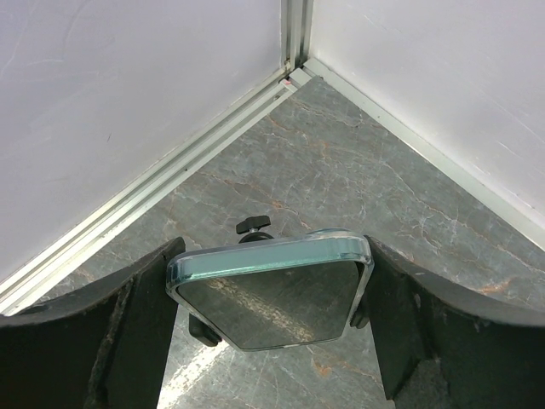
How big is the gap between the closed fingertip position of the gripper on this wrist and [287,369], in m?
0.23

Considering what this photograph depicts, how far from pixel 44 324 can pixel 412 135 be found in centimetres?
44.4

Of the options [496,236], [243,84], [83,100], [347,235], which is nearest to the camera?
[347,235]

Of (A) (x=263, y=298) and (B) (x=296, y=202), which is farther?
(B) (x=296, y=202)

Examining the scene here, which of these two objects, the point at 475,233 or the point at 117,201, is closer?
the point at 475,233

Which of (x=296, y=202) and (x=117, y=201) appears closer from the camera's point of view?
(x=296, y=202)

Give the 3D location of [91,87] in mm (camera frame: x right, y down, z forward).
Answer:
(-179, -114, 318)

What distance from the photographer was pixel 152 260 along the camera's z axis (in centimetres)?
11.6

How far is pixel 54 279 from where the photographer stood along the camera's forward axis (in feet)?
1.21

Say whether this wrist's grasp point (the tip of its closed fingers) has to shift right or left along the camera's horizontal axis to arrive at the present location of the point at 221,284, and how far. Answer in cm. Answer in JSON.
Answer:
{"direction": "left", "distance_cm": 1.8}

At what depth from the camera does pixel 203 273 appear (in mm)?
110

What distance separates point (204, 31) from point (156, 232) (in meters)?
0.23

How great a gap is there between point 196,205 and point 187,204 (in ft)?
0.03

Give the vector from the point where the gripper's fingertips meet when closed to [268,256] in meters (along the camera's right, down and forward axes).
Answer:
(-0.001, -0.002, -0.038)

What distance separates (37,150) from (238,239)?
21.9 centimetres

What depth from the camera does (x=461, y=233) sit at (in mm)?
378

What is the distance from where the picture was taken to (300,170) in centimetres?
41.1

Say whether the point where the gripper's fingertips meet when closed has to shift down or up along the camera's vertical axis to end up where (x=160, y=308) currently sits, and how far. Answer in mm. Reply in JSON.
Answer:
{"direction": "down", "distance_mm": 18}

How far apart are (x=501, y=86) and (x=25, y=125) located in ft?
1.47

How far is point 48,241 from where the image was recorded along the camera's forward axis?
41.2 cm

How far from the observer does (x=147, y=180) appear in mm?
434

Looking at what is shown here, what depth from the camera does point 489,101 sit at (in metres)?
0.34

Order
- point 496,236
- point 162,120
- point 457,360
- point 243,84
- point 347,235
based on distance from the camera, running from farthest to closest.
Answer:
1. point 243,84
2. point 162,120
3. point 496,236
4. point 347,235
5. point 457,360

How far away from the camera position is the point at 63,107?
0.31m

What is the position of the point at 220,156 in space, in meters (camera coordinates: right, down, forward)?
(-0.072, -0.062, 0.420)

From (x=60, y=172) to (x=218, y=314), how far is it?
314 millimetres

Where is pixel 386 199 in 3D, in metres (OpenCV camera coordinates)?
(0.129, -0.007, 0.395)
